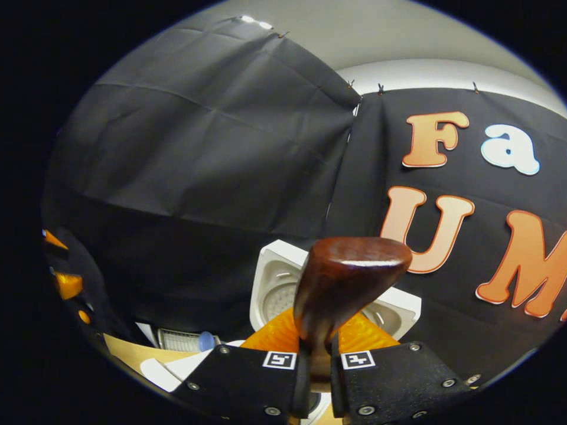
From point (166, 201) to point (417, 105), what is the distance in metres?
1.238

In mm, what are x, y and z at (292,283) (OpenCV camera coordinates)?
(13, 163, 357)

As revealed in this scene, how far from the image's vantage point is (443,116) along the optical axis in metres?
0.504

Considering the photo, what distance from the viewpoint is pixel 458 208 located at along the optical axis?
412 mm

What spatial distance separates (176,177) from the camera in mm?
594

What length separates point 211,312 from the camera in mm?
810

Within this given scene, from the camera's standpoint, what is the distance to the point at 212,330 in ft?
2.930

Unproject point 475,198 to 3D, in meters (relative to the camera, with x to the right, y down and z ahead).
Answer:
(0.624, -0.060, 0.378)

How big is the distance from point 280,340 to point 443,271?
0.616m

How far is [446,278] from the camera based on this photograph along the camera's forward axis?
15.47 inches

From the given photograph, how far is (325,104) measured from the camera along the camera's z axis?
0.936 m

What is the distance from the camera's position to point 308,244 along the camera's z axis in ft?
3.343

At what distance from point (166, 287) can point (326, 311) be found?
0.874 metres

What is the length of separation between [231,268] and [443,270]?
33.29 inches

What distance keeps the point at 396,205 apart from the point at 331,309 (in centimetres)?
75.0

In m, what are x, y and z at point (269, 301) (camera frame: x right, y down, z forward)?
(-0.036, 0.209, 0.353)

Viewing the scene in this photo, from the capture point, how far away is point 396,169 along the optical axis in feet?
2.337

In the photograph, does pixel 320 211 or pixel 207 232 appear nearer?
pixel 207 232

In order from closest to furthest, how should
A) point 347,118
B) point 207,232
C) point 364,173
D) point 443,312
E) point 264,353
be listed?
point 264,353
point 443,312
point 207,232
point 364,173
point 347,118

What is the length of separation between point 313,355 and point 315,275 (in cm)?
6.7

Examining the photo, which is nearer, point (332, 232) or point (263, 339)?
point (263, 339)

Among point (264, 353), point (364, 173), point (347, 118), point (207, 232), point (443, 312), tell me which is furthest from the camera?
point (347, 118)

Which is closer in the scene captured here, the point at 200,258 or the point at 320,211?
the point at 200,258
